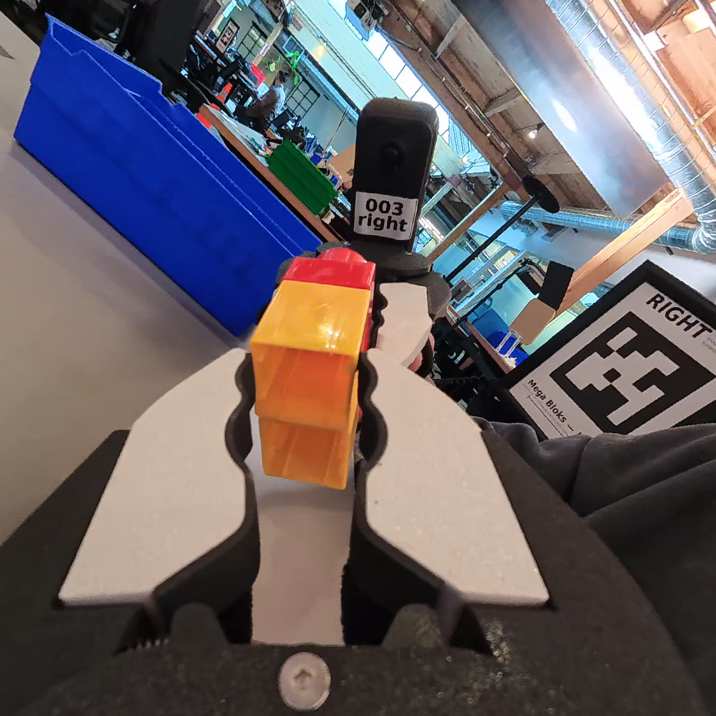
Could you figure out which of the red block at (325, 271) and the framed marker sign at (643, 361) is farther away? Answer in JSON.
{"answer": "framed marker sign"}
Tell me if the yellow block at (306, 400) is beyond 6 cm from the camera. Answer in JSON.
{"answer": true}
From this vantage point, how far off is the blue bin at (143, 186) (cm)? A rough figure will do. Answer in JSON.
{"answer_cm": 37}
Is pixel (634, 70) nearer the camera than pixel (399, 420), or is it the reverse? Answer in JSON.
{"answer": "pixel (399, 420)"}
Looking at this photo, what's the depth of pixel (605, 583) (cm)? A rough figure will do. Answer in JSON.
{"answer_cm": 7}
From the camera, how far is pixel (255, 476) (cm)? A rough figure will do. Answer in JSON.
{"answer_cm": 29}
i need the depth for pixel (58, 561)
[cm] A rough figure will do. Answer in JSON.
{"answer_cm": 6}
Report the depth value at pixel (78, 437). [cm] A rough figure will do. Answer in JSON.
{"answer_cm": 20}
